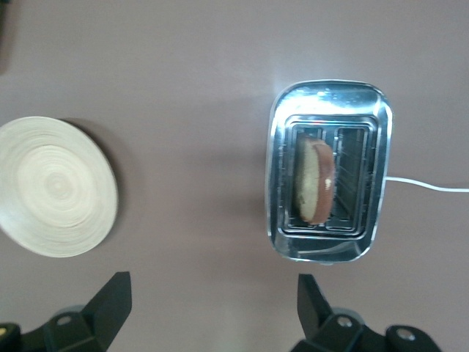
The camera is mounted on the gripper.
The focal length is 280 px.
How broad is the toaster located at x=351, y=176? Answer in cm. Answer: 15.5 cm.
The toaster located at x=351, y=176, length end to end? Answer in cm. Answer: 24.8 cm.
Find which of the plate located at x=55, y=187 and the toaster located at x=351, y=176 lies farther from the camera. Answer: The plate.
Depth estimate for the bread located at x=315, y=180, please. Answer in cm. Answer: 33.9 cm.
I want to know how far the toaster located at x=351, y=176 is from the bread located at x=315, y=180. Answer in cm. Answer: 9.8 cm.
